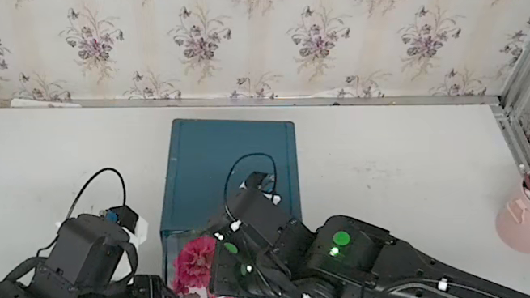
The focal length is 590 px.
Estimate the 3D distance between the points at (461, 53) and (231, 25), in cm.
47.0
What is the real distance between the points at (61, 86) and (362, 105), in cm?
63.2
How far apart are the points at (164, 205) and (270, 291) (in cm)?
25.3
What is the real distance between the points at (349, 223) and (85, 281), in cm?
25.6
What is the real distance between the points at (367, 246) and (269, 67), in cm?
72.8
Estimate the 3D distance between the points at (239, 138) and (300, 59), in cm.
40.2
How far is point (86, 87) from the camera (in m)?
1.22
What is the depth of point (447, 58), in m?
1.20
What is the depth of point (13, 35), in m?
1.14
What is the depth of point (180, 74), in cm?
121.1
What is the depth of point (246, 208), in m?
0.56
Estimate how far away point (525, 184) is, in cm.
96.0
